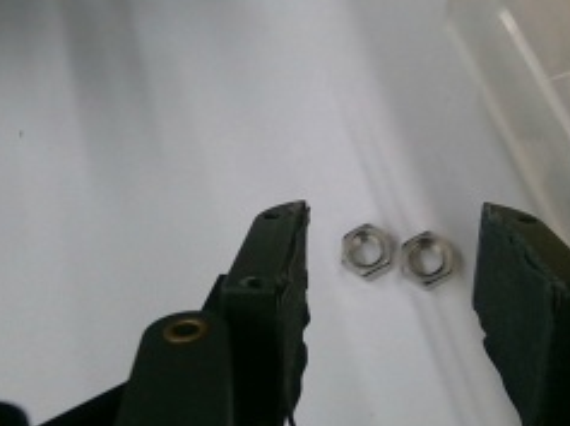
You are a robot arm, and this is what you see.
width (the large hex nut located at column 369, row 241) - 2.1 centimeters
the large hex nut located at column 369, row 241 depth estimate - 23.3 centimeters
